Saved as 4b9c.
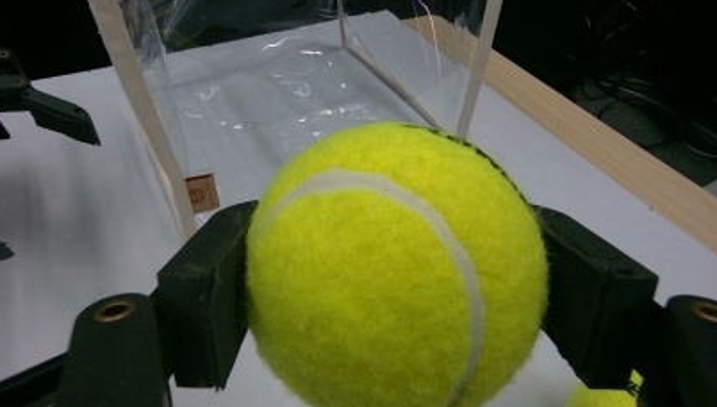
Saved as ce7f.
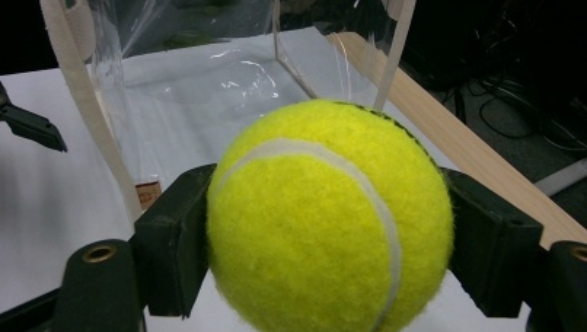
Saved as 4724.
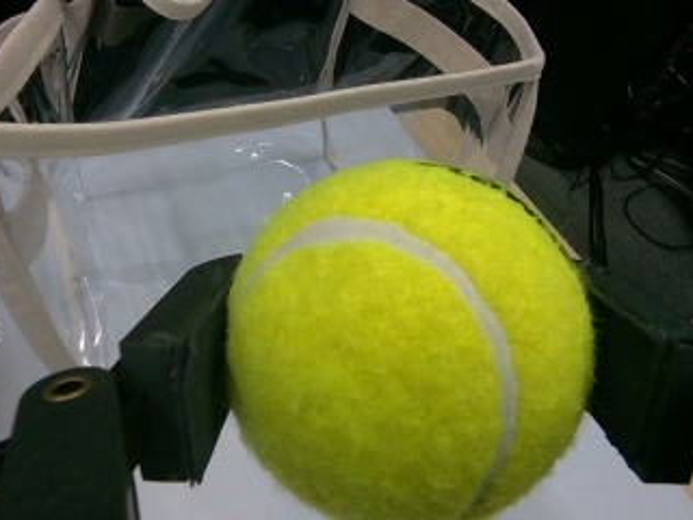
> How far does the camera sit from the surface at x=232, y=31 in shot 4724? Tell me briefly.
Close to 33.1 centimetres.
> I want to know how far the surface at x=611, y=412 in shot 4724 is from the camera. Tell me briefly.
Roughly 7.9 centimetres from the viewpoint.
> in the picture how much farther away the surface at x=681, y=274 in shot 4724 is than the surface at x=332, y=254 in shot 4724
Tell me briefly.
About 128.9 centimetres further away.
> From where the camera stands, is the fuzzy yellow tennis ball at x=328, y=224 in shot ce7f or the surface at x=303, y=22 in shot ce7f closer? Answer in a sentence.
It looks like the fuzzy yellow tennis ball at x=328, y=224 in shot ce7f is nearer.
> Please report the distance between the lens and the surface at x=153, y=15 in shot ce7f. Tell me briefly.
Somewhere near 35.5 centimetres.
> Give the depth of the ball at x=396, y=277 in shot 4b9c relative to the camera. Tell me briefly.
Around 6.3 centimetres.
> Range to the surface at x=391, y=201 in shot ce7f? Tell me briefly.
Around 6.4 centimetres.
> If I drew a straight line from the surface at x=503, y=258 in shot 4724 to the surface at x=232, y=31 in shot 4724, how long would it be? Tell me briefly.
Roughly 32.6 centimetres in a straight line.
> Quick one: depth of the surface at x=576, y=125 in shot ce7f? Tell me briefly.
Maybe 149.3 centimetres.
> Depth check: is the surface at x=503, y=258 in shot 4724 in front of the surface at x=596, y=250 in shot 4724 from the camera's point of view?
yes
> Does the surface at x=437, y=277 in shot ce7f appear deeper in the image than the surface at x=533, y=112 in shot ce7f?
no
